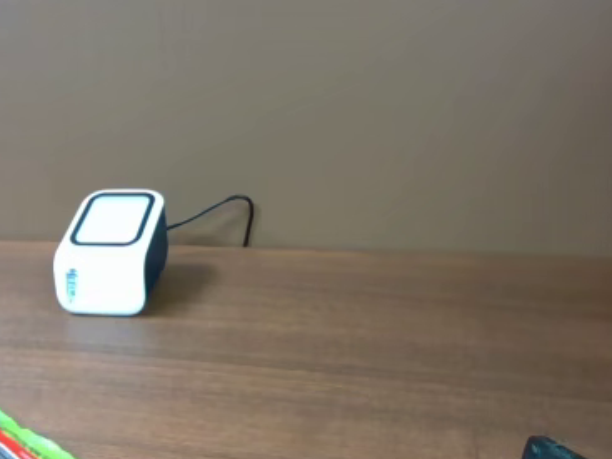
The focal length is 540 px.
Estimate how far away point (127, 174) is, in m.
0.638
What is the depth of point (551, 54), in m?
0.505
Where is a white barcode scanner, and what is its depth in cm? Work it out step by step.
Pixel: (112, 252)
Edge pixels: (57, 252), (167, 252)
Size in the image = 167 - 57 = 110 px
Real size: about 10.5 cm
Distance = focal length * real size / size in the image = 540 * 10.5 / 110 = 51.5 cm
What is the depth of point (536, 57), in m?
0.508
